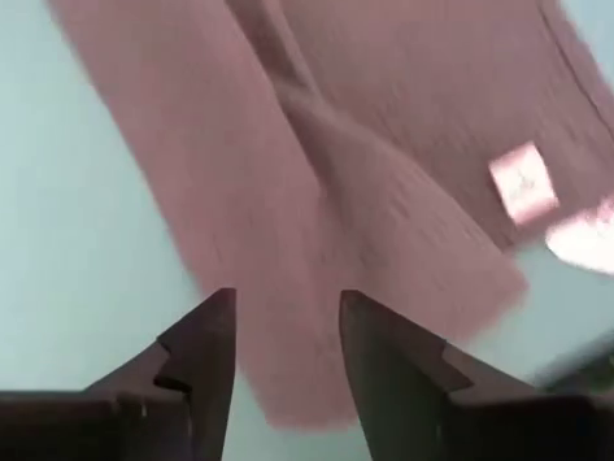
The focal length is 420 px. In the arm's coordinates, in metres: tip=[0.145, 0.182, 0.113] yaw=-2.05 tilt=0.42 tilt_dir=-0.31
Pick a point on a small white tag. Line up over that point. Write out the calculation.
Small white tag: at (519, 169)
Spot straight below the gripper: (283, 281)
Error right in the image ≈ 0.132 m
Error up in the image ≈ 0.063 m
Image right, in the arm's axes = (cos(yaw), sin(yaw)) = (cos(-2.05), sin(-2.05)) = (-0.461, -0.887)
Image up, in the arm's axes = (-sin(yaw), cos(yaw)) = (0.887, -0.461)
Move = error right * image right + error up * image up = 0.132 * (-0.461, -0.887) + 0.063 * (0.887, -0.461) = (-0.005, -0.146) m
Goal = tip + move = (0.145, 0.182) + (-0.005, -0.146) = (0.140, 0.036) m
Length of the move = sqrt((-0.005)^2 + (-0.146)^2) = 0.146 m
Already lined up (within 0.02 m)? 0.146 >= 0.02, so no
